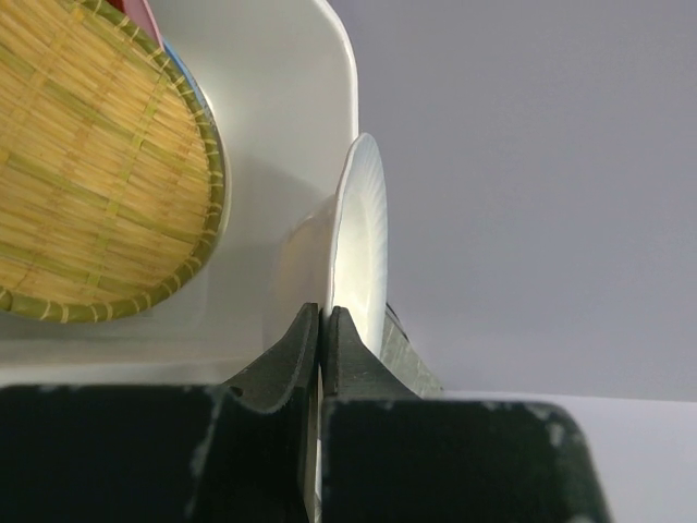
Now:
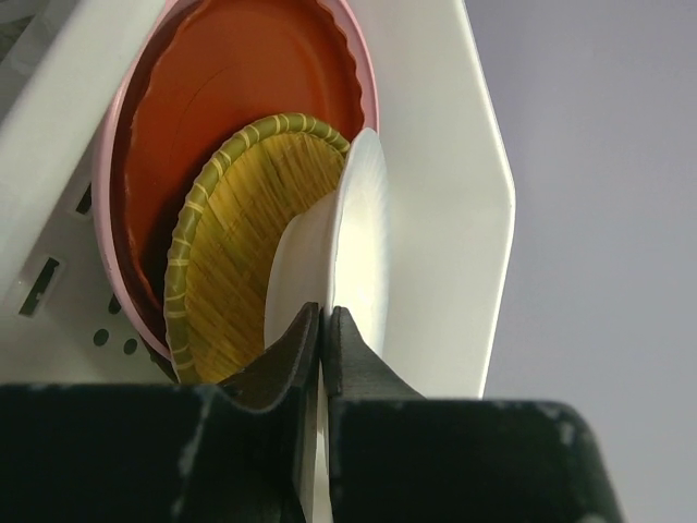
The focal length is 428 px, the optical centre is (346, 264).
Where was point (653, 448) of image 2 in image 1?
[570, 256]
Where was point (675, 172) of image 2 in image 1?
out of view
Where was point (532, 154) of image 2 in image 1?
out of view
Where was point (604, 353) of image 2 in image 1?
[497, 176]
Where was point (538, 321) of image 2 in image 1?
[428, 165]
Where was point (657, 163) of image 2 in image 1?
out of view
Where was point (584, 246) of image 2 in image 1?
[435, 66]
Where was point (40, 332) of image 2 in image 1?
out of view
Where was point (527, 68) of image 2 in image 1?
out of view
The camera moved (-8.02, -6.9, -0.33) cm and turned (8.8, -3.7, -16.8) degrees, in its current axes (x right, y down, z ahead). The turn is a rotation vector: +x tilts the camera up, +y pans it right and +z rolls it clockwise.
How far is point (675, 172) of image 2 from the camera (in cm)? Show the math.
Same point in image 1: out of view, so can't triangulate
Depth: about 32.3 cm
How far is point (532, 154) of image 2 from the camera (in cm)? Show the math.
Same point in image 1: out of view, so can't triangulate
Depth: about 36.8 cm
